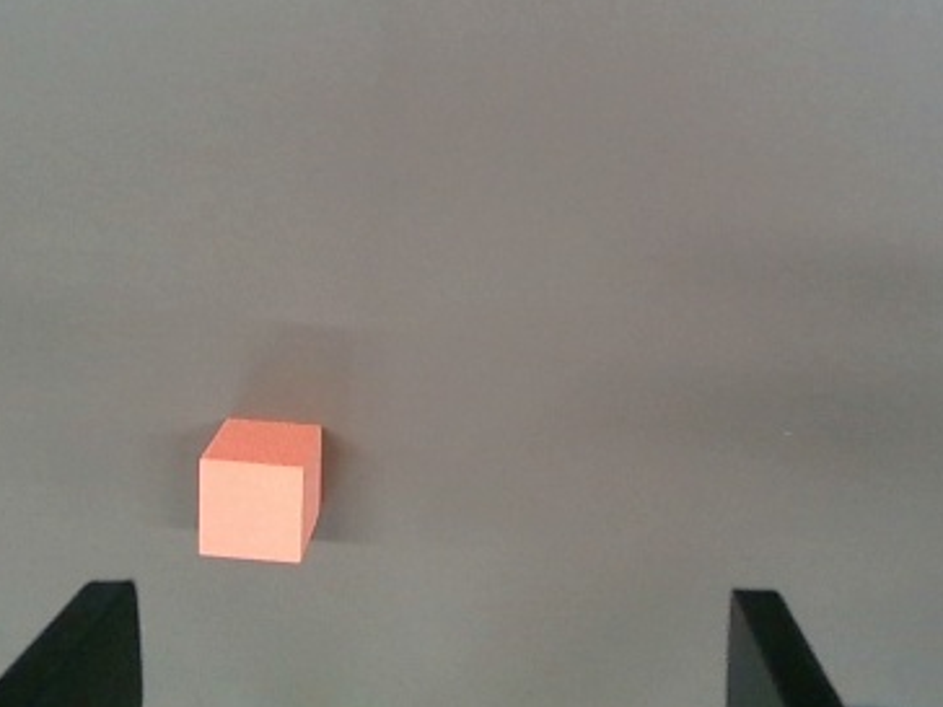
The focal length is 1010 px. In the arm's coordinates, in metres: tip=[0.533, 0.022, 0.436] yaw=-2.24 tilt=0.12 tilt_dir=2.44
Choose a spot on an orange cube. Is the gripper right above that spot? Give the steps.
Orange cube: at (262, 493)
Going straight down, the gripper lands at: (485, 172)
Error right in the picture: about -0.129 m
Error up in the picture: about -0.175 m
Picture right, in the arm's axes = (cos(yaw), sin(yaw)) = (cos(-2.24), sin(-2.24)) = (-0.620, -0.784)
Picture up, in the arm's axes = (-sin(yaw), cos(yaw)) = (0.784, -0.620)
Move = error right * picture right + error up * picture up = -0.129 * (-0.620, -0.784) + (-0.175) * (0.784, -0.620) = (-0.057, 0.210) m
New position = tip + move = (0.533, 0.022) + (-0.057, 0.210) = (0.476, 0.232) m
Length of the move = sqrt((-0.057)^2 + 0.210^2) = 0.218 m
Lined up (within 0.02 m)? 0.218 >= 0.02, so no
